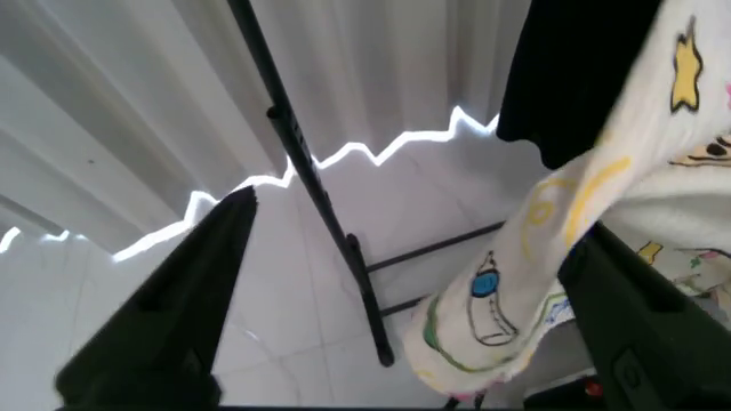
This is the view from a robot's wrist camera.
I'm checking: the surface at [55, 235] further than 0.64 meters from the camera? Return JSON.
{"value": true}
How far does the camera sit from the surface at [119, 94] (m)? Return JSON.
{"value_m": 0.888}
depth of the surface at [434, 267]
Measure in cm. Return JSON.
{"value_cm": 109.4}
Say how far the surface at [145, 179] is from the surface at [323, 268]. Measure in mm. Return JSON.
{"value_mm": 604}
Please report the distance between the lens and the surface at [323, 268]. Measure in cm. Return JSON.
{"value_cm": 113.5}
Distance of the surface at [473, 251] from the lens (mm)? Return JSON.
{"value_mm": 1099}
